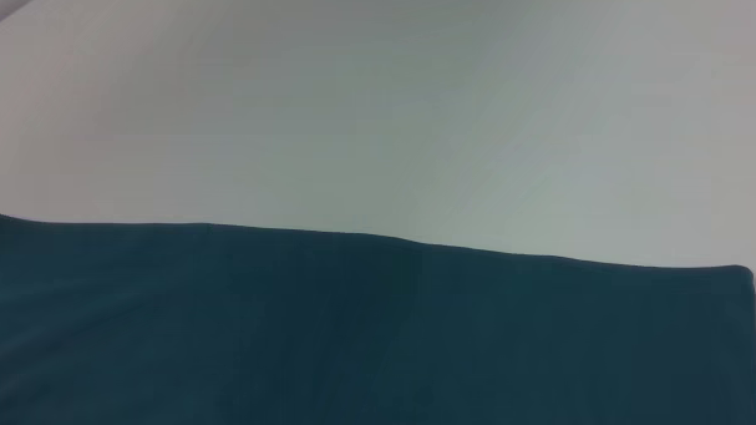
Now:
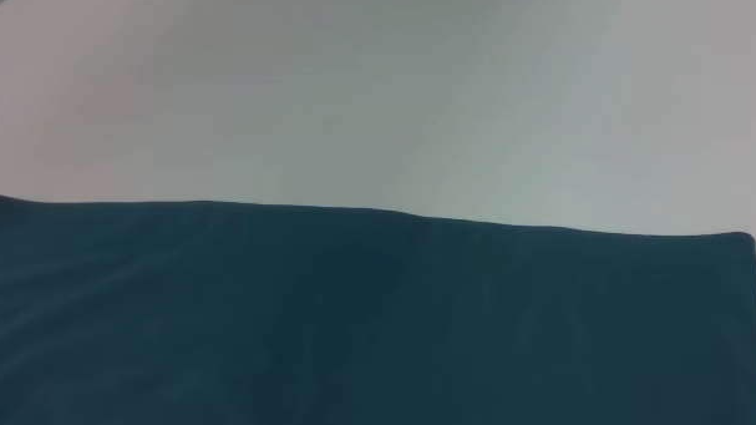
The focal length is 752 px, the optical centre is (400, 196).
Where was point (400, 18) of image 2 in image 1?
[401, 42]
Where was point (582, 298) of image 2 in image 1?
[581, 328]
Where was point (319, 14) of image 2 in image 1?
[321, 36]
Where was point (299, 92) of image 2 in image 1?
[300, 115]
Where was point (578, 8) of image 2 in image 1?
[578, 35]
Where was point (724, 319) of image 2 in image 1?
[722, 352]
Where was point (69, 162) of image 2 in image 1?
[68, 181]
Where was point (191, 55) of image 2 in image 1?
[192, 75]
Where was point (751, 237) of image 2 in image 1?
[749, 270]
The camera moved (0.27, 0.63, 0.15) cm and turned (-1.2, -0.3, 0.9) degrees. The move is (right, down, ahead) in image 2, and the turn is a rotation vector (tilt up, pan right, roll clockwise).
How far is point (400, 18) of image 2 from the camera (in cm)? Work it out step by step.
Match in image 1: (401, 42)
Lens distortion: small
Without the rotation = (401, 42) rotated by (1.2, 0.3, -0.9) degrees = (402, 25)
Parallax in y = 25 - 18 = 7 px, too small to triangulate
Estimated depth ≈ 68.1 cm
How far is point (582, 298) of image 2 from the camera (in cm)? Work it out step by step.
Match in image 1: (581, 328)
Lens distortion: small
Without the rotation = (581, 328) rotated by (1.2, 0.3, -0.9) degrees = (586, 309)
Parallax in y = 309 - 298 = 11 px
Pixels from centre = 309 - 196 = 113 px
Depth = (focal length * move down - pixels from centre * move ahead) / parallax = (752 * 0.63 - 113 * 0.15) / 11 = (473.76 - 16.95) / 11 = 456.81 / 11 = 41.5 cm
